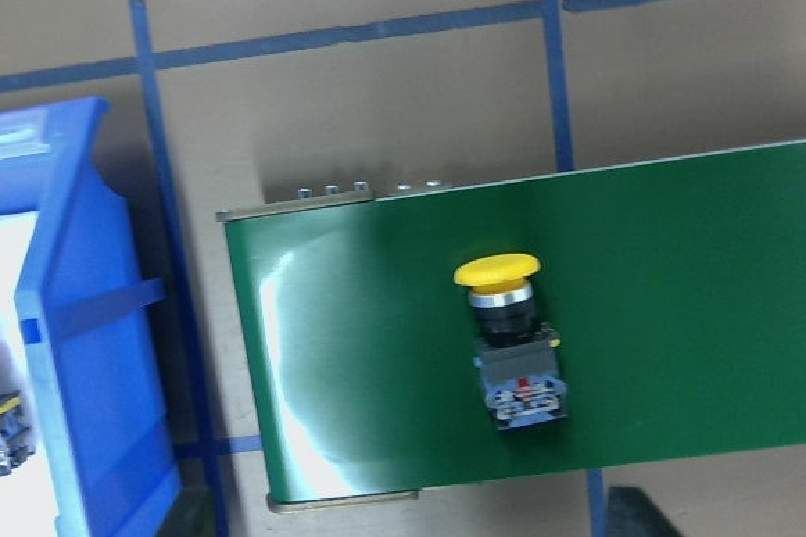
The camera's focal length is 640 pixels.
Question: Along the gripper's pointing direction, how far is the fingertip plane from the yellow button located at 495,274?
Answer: 15 centimeters

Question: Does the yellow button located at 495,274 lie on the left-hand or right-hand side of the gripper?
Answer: Right

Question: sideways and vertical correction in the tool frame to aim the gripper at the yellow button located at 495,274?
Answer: Right 5 centimeters, up 4 centimeters

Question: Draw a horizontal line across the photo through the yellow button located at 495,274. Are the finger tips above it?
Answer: No

